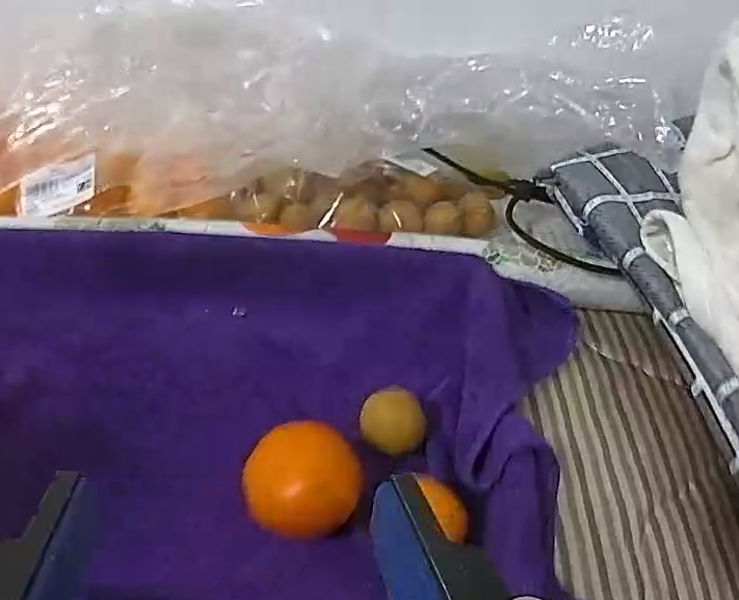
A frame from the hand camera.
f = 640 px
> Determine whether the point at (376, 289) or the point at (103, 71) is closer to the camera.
the point at (376, 289)
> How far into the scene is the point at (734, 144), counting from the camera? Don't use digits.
thirteen inches
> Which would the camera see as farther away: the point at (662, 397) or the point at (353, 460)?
the point at (662, 397)
